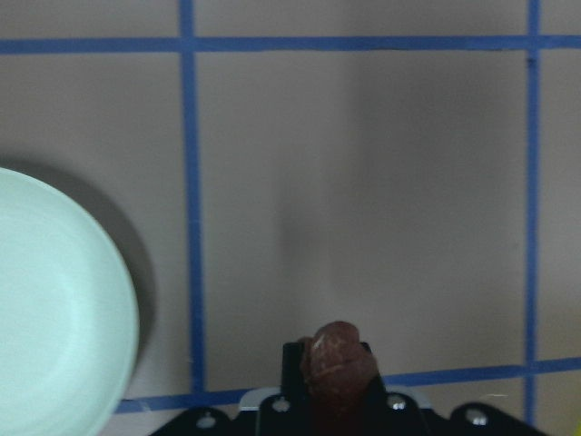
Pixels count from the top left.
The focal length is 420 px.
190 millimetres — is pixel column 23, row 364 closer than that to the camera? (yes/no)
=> No.
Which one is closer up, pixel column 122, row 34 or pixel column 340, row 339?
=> Pixel column 340, row 339.
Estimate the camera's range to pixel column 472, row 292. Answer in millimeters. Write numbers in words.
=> Three hundred five millimetres.
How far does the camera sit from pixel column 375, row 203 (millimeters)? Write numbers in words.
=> Two hundred ninety-five millimetres.
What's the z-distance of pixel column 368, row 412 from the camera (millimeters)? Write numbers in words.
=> One hundred nineteen millimetres.
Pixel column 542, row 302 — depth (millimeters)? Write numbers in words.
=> Three hundred eleven millimetres.
